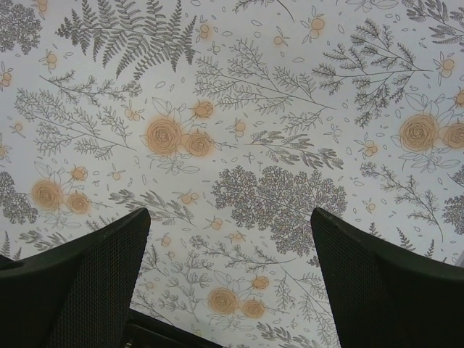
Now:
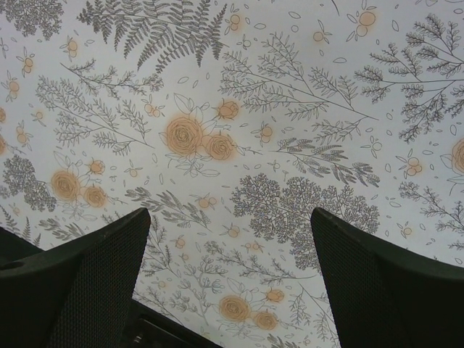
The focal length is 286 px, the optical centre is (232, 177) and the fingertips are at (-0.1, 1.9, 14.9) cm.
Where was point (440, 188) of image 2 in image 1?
[394, 165]
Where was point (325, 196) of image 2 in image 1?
[297, 181]
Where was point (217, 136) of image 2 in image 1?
[195, 135]
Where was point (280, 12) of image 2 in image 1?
[243, 21]
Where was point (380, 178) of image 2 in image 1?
[343, 161]
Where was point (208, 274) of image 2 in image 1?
[195, 269]
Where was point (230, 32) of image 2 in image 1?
[200, 40]
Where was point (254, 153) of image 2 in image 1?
[230, 147]
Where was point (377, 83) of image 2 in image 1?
[331, 78]
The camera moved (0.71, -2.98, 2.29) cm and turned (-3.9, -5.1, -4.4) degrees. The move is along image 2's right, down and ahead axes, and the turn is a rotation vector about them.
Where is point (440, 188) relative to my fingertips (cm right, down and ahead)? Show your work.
In image 1: (394, 165)
Lens distortion: small
Corrected for the turn = (394, 165) rotated by (3.9, 5.1, 4.4) degrees = (431, 158)
Disparity in y = 158 − 188 = -30 px
Pixels from centre = 158 − 177 = -19 px
Depth = (focal length × move down − pixels from centre × move ahead) ÷ disparity = (286 × (-2.98) − (-19) × 2.29) ÷ (-30) = (-852.28 − (-43.51)) ÷ (-30) = -808.77 ÷ (-30) = 27.0 cm
Right of the camera ≈ 20.0 cm
Down from the camera ≈ 1.0 cm
From the fingertips = (right, down, depth) − fingertips = (20.0, 1.0, 27.0) − (-0.1, 1.9, 14.9) = (20.1, -0.9, 12.1) cm
If I closed now, would that point be between the fingertips? no
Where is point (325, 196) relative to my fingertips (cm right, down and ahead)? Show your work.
In image 1: (297, 181)
Lens distortion: small
Corrected for the turn = (297, 181) rotated by (3.9, 5.1, 4.4) degrees = (325, 167)
Disparity in y = 167 − 196 = -29 px
Pixels from centre = 167 − 177 = -10 px
Depth = (focal length × move down − pixels from centre × move ahead) ÷ disparity = (286 × (-2.98) − (-10) × 2.29) ÷ (-29) = (-852.28 − (-22.9)) ÷ (-29) = -829.38 ÷ (-29) = 28.6 cm
Right of the camera = (x − centre x) × depth ÷ focal length = (325 − 232) × 28.6 ÷ 286 = 9.3 cm
Down from the camera = (y − centre y) × depth ÷ focal length = (196 − 177) × 28.6 ÷ 286 = 1.9 cm
From the fingertips = (right, down, depth) − fingertips = (9.3, 1.9, 28.6) − (-0.1, 1.9, 14.9) = (9.4, 0.0, 13.7) cm
If I closed now, would that point be between the fingertips? no
